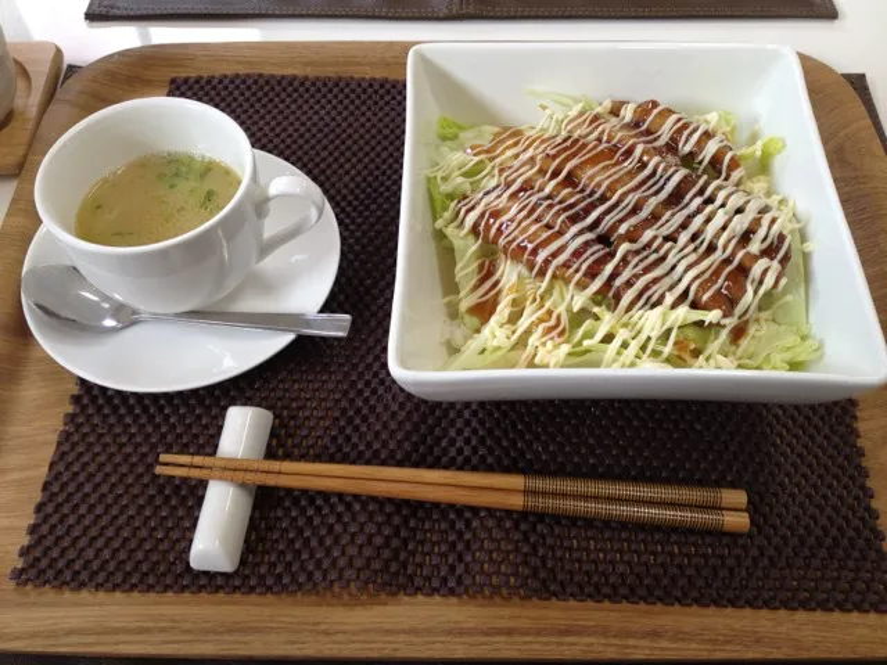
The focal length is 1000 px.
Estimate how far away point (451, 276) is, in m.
0.432
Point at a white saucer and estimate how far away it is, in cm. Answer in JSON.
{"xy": [186, 341], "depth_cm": 40.8}
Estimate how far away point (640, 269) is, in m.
0.402
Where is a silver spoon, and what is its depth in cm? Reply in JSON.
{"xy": [117, 313], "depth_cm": 40.9}
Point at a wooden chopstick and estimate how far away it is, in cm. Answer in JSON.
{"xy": [484, 498], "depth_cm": 37.4}
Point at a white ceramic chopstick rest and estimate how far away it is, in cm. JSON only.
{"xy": [230, 495], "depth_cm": 37.0}
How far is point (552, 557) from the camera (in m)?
0.369
